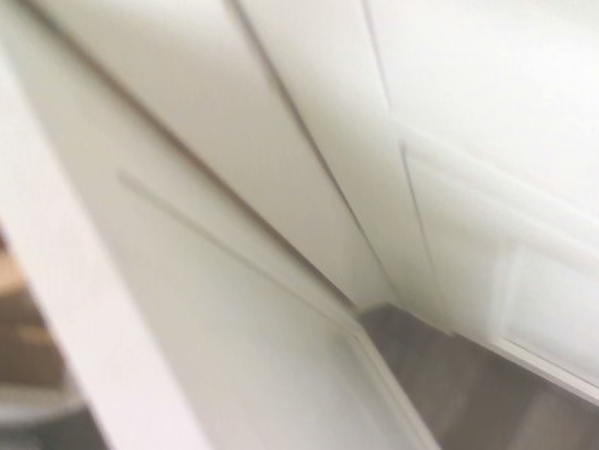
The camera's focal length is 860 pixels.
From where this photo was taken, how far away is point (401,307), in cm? Approx. 95.5 cm.
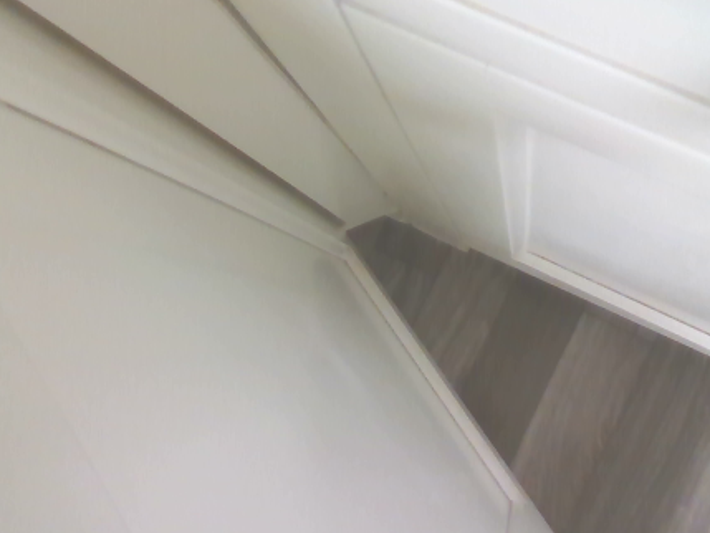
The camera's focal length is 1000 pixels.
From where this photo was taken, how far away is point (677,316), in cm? Approx. 70.8 cm.
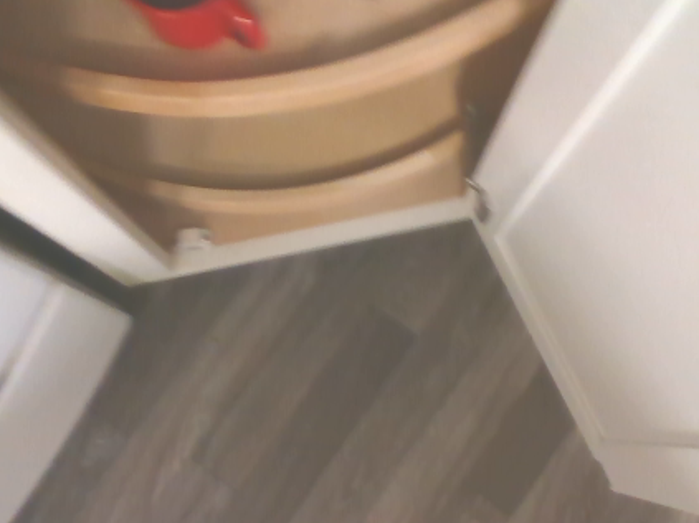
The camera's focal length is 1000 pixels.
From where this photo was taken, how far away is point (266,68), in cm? Approx. 69.9 cm.
